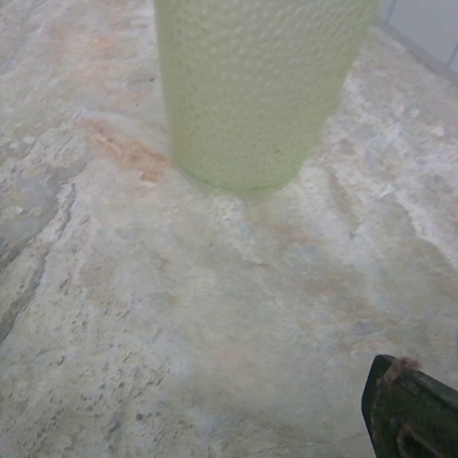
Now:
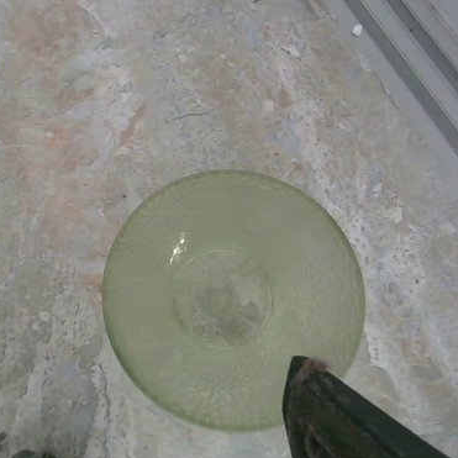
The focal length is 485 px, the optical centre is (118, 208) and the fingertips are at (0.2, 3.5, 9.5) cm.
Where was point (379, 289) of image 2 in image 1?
[422, 178]
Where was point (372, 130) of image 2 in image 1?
[407, 79]
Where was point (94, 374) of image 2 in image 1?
[62, 191]
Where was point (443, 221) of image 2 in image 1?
out of view
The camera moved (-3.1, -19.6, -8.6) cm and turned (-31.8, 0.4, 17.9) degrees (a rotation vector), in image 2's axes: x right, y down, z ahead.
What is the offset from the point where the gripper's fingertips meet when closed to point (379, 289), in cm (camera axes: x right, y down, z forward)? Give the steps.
In image 1: (422, 178)
Lens distortion: small
With the camera's turn undone = (422, 178) rotated by (31.8, -0.4, -17.9) degrees = (426, -265)
Disparity in y = -265 - 289 = -554 px
Pixels from centre = -265 - 208 = -473 px
Depth = (focal length * move down - pixels from centre * move ahead) / disparity = (485 * (-19.6) - (-473) * (-8.6)) / (-554) = (-9506 - 4067.8) / (-554) = -13573.8 / (-554) = 24.5 cm
Right of the camera ≈ 13.3 cm
Down from the camera ≈ 4.2 cm
Offset = (right, down, depth) - fingertips = (13.3, 4.2, 24.5) - (0.2, 3.5, 9.5) = (13.1, 0.7, 15.0) cm
If I closed now, would that point be between the fingertips? no
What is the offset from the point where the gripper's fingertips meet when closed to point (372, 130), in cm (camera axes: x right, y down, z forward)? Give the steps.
In image 1: (407, 79)
Lens distortion: small
With the camera's turn undone = (407, 79) rotated by (31.8, -0.4, -17.9) degrees = (409, -451)
Disparity in y = -451 - 130 = -581 px
Pixels from centre = -451 - 208 = -659 px
Depth = (focal length * move down - pixels from centre * move ahead) / disparity = (485 * (-19.6) - (-659) * (-8.6)) / (-581) = (-9506 - 5667.4) / (-581) = -15173.4 / (-581) = 26.1 cm
Right of the camera ≈ 13.8 cm
Down from the camera ≈ -4.3 cm
Offset = (right, down, depth) - fingertips = (13.8, -4.3, 26.1) - (0.2, 3.5, 9.5) = (13.6, -7.8, 16.6) cm
If I closed now, would that point be between the fingertips? no
